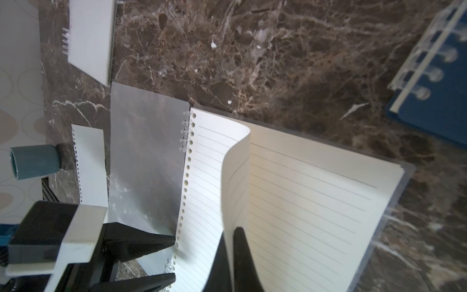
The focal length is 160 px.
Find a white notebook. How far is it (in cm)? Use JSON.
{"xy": [305, 193], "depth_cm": 13.7}
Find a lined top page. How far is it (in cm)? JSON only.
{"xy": [214, 134], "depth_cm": 17.6}
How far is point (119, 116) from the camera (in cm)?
26.9
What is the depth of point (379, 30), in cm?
10.4
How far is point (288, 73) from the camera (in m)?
0.134
